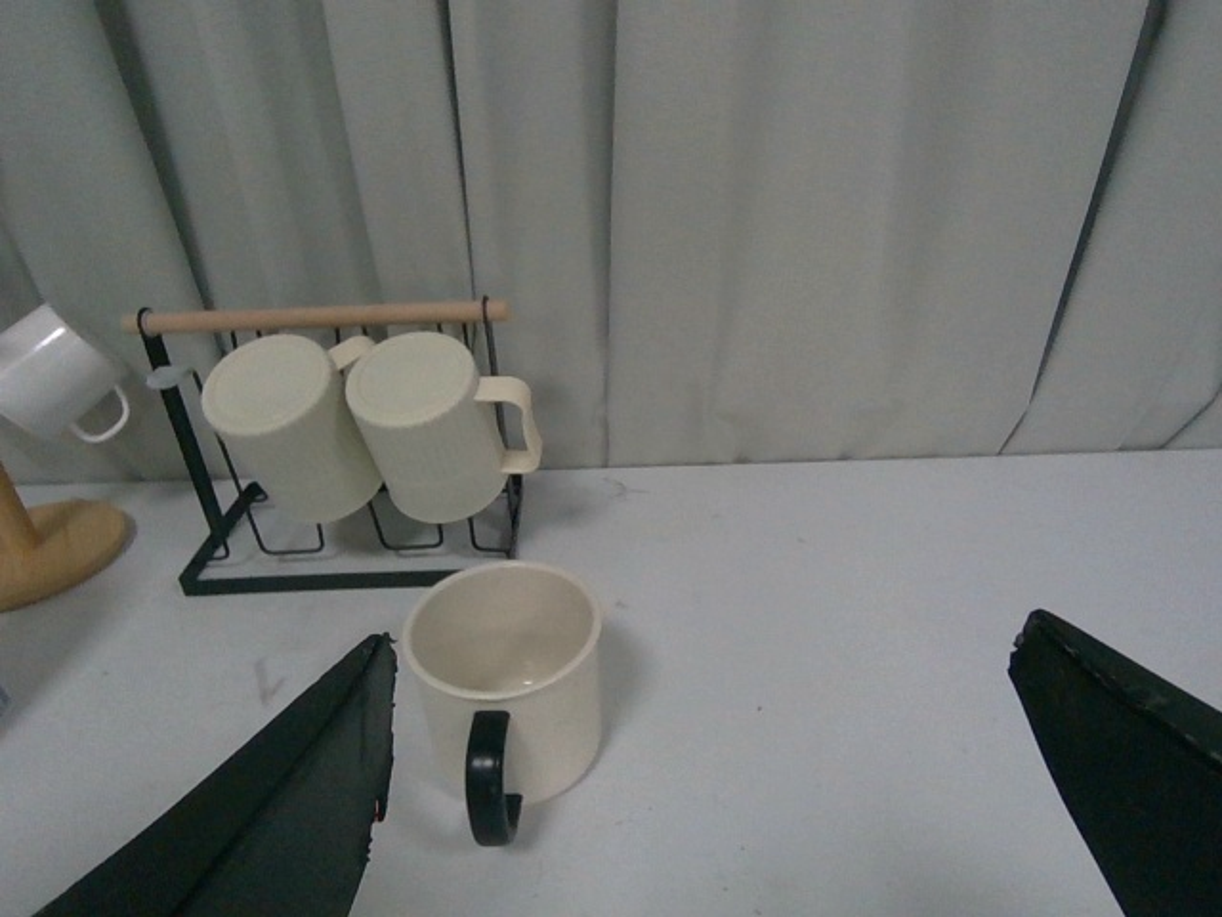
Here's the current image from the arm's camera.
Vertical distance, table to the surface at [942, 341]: 11.8 cm
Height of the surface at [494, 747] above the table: 8.4 cm
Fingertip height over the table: 26.3 cm
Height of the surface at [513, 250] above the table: 19.9 cm
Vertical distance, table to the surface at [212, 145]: 27.4 cm
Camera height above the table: 33.3 cm
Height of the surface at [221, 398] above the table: 15.4 cm
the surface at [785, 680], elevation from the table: 0.0 cm
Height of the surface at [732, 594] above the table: 0.0 cm
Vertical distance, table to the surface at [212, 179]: 25.2 cm
